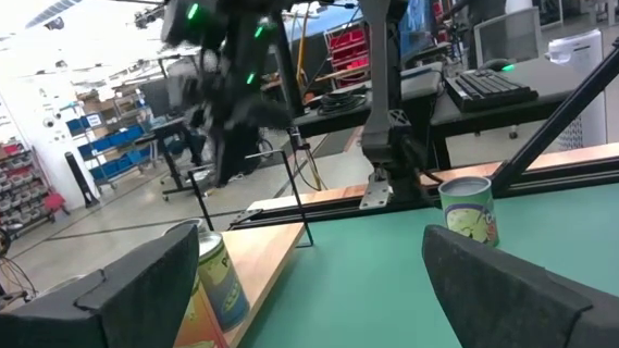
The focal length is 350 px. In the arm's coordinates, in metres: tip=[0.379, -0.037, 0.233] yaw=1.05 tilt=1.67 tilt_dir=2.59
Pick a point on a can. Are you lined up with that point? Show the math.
Can: at (465, 191)
Where the gripper would land if it went straight down: below the picture
Error right in the picture ≈ 0.203 m
Error up in the picture ≈ 0.342 m
Picture right, in the arm's axes = (cos(yaw), sin(yaw)) = (cos(1.05), sin(1.05)) = (0.498, 0.867)
Picture up, in the arm's axes = (-sin(yaw), cos(yaw)) = (-0.867, 0.498)
Move = error right × picture right + error up × picture up = 0.203 × (0.498, 0.867) + 0.342 × (-0.867, 0.498) = (-0.195, 0.346) m
Goal = tip + move = (0.379, -0.037) + (-0.195, 0.346) = (0.184, 0.309) m
Distance to move = √((-0.195)² + 0.346²) = 0.397 m
Lined up (within 0.02 m)? 0.397 ≥ 0.02, so no
